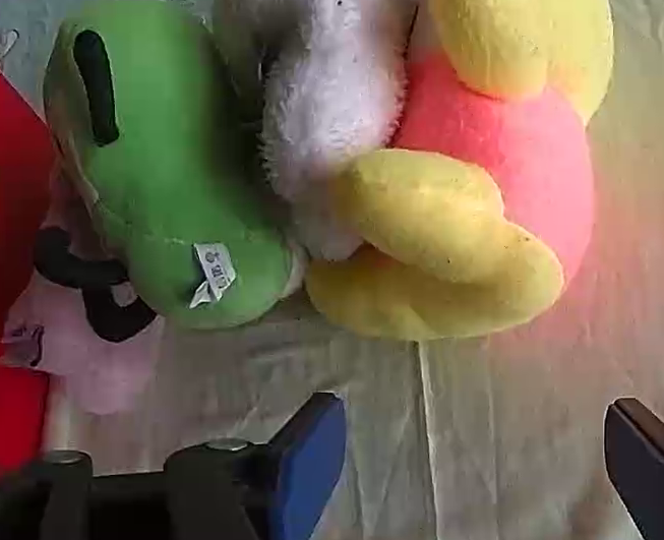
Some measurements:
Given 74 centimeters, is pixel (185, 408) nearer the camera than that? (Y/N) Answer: Y.
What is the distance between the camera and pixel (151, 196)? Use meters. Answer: 0.247 meters.
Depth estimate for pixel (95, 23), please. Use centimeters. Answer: 25.3 centimeters.
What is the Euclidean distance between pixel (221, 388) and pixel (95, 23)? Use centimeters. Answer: 15.7 centimeters.
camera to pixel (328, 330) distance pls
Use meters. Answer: 0.314 meters.
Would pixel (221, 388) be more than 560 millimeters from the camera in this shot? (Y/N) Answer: N.
